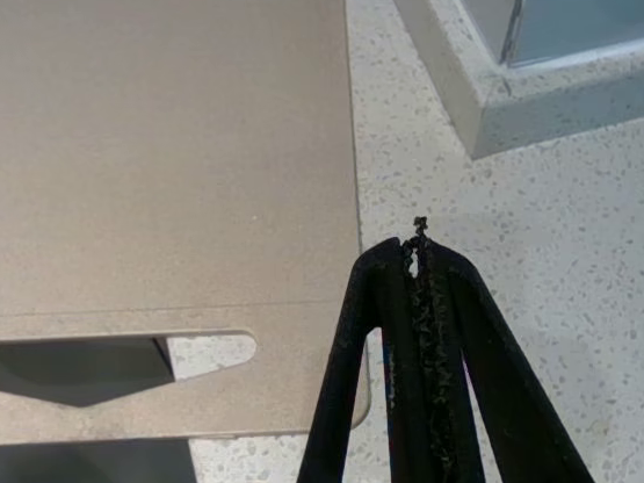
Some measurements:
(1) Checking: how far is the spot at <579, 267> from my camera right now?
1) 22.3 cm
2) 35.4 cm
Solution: 2
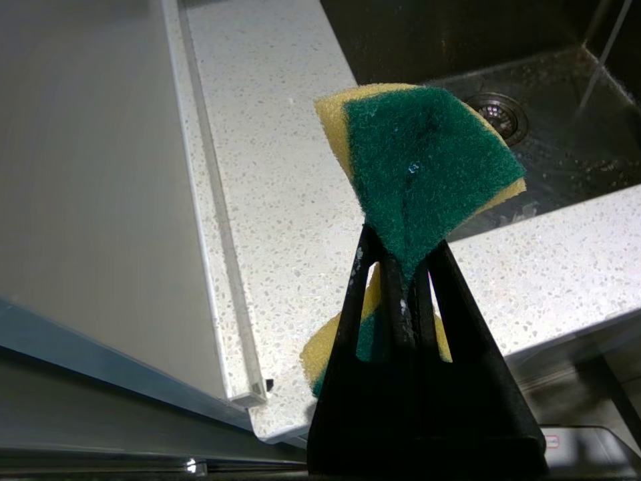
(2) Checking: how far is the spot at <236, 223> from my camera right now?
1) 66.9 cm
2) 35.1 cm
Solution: 2
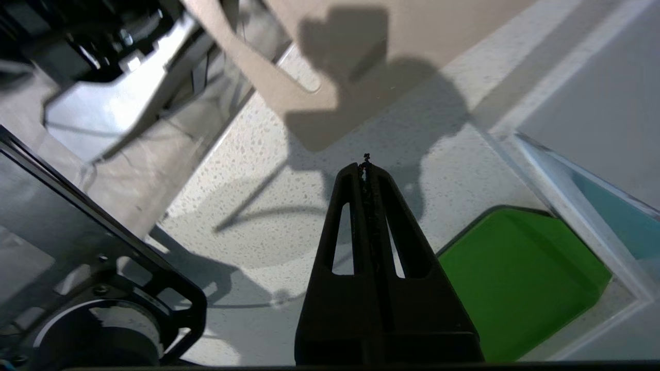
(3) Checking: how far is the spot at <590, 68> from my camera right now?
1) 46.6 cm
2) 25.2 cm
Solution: 2
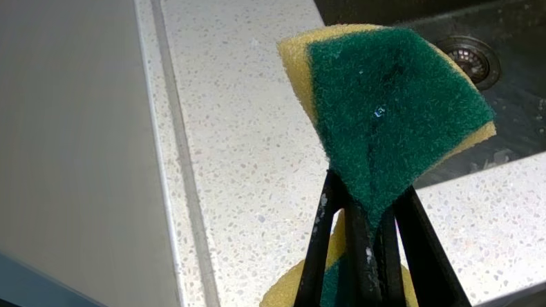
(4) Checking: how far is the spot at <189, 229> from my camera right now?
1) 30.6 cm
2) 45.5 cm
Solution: 1
